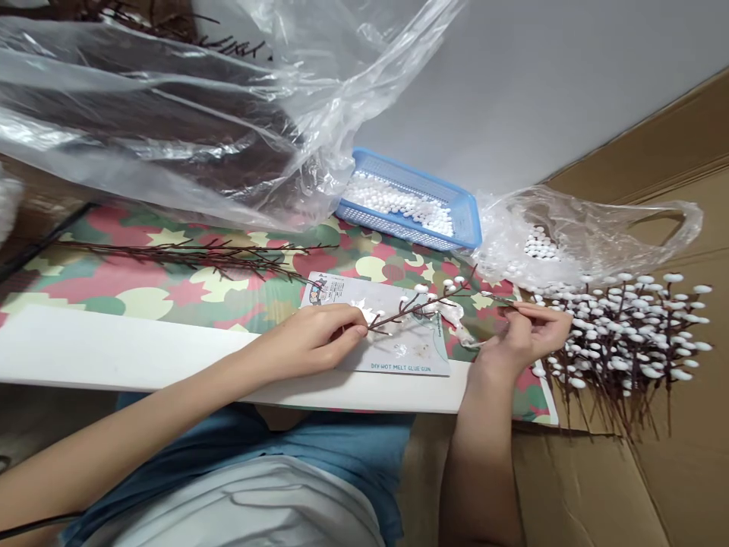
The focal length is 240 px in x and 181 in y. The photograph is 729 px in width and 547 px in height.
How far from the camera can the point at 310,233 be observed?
339 millimetres

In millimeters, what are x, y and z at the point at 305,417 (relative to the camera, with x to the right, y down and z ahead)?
(-106, 339, 433)

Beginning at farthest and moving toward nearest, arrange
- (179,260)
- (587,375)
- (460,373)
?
(587,375) → (460,373) → (179,260)

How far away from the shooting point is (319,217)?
0.24 m

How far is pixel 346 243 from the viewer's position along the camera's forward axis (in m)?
0.36

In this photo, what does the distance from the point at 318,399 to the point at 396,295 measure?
0.603 ft

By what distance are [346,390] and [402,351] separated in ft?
0.28

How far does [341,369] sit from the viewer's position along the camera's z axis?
26.2cm

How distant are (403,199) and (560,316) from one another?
33.8cm

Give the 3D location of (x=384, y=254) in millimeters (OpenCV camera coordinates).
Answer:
(31, -42, 377)

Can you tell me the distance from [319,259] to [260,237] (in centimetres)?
8.5

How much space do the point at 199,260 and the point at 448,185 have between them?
1.474ft

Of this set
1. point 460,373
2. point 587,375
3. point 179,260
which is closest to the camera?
point 179,260

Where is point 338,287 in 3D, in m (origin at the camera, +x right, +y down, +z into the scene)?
(-0.033, 0.023, 0.308)

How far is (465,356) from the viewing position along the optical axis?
1.095 ft

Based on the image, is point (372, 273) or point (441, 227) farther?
point (441, 227)

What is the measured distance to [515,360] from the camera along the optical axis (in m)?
0.25

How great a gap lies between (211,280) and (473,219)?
1.413 ft

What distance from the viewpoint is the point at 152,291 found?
0.24 meters

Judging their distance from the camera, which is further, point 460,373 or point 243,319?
point 460,373

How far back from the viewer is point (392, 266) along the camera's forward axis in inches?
14.63

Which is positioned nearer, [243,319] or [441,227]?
[243,319]

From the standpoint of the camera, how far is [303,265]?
31.1cm
